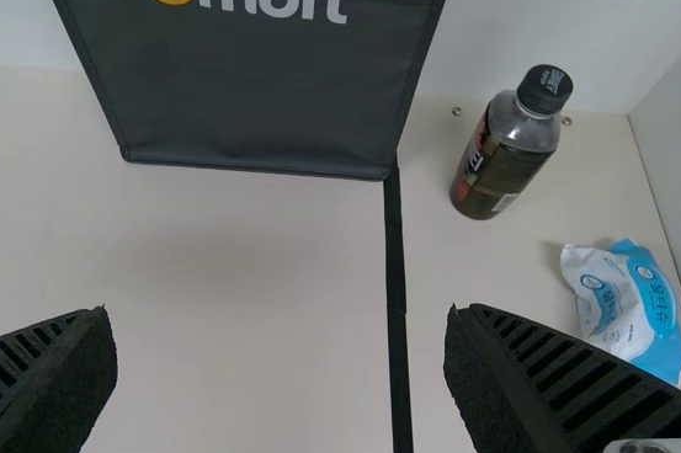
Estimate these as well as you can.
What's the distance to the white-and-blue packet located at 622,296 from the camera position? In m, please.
Roughly 0.434 meters from the viewpoint.

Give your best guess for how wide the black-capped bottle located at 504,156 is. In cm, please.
It's about 6.9 centimeters across.

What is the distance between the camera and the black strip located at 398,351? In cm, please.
45.7 centimeters from the camera.

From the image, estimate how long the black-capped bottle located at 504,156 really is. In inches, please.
I'd put the black-capped bottle located at 504,156 at 6.5 inches.

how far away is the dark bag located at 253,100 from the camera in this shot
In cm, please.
About 44.8 centimeters from the camera.

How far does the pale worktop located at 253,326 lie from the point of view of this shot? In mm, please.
The depth is 457 millimeters.

